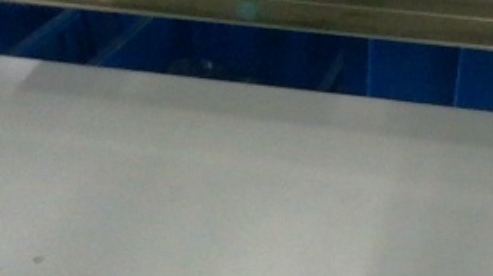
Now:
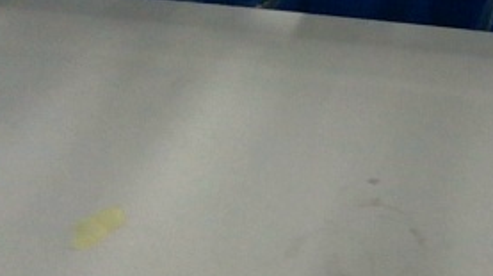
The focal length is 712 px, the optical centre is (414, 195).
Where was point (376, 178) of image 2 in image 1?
[42, 256]
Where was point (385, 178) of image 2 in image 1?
[51, 256]
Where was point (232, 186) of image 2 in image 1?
out of view
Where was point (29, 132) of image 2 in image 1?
out of view
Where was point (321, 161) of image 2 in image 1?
out of view
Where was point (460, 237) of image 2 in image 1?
out of view
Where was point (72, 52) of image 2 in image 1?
out of view
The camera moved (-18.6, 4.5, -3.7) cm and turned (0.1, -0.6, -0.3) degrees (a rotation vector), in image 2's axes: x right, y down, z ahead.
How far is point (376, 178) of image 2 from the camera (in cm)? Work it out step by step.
Match in image 1: (42, 256)
Lens distortion: small
With the camera's turn undone = (42, 256) rotated by (-0.1, 0.6, 0.3) degrees = (51, 255)
Shift in x = 51 − 376 = -325 px
Pixels from centre = 51 − 414 = -363 px
Depth = (focal length × move right − pixels from centre × move ahead) ÷ shift = (712 × (-18.6) − (-363) × (-3.7)) ÷ (-325) = (-13243.2 − 1343.1) ÷ (-325) = -14586.3 ÷ (-325) = 44.9 cm
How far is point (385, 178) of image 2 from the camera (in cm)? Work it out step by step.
Match in image 1: (51, 256)
Lens distortion: small
With the camera's turn undone = (51, 256) rotated by (-0.1, 0.6, 0.3) degrees = (60, 255)
Shift in x = 60 − 385 = -325 px
Pixels from centre = 60 − 414 = -354 px
Depth = (focal length × move right − pixels from centre × move ahead) ÷ shift = (712 × (-18.6) − (-354) × (-3.7)) ÷ (-325) = (-13243.2 − 1309.8) ÷ (-325) = -14553 ÷ (-325) = 44.8 cm
